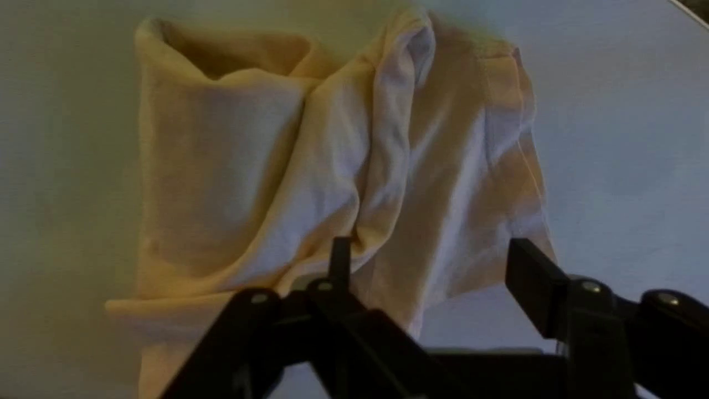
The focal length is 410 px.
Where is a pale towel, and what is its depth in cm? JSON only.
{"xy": [303, 150], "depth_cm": 19.7}
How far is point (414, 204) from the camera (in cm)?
23.2
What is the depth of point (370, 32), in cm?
21.7
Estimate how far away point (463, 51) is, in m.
0.208
